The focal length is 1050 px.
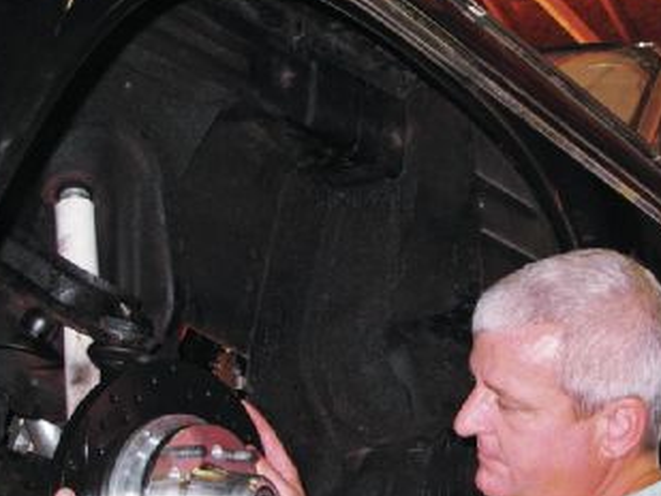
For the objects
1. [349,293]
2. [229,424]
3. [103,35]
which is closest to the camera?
[103,35]

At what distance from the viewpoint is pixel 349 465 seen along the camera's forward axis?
154cm

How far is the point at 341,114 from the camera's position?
139 cm

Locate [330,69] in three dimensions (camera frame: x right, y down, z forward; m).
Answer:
(0.00, -0.23, 1.38)

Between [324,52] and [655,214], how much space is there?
692 millimetres

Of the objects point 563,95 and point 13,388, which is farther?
point 563,95

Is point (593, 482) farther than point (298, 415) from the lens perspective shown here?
No

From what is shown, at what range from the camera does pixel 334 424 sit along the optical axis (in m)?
1.54

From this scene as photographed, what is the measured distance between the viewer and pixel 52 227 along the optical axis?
1.29 metres

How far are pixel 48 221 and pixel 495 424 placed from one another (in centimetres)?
60

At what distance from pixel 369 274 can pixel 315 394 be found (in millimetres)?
193

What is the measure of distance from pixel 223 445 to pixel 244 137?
0.49 m

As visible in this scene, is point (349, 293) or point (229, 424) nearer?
point (229, 424)

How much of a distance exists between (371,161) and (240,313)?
29 centimetres

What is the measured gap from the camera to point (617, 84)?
2.24 meters

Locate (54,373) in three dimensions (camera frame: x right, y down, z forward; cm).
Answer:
(-34, 15, 130)

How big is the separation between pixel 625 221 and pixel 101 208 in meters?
0.82

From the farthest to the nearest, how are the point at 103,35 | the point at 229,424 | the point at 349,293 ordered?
1. the point at 349,293
2. the point at 229,424
3. the point at 103,35

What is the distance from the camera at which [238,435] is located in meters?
1.17

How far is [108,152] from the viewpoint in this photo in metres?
1.26

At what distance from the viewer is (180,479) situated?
3.38ft

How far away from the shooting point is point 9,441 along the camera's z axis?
4.22 feet

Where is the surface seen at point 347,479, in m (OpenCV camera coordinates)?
(0.03, 0.35, 1.55)
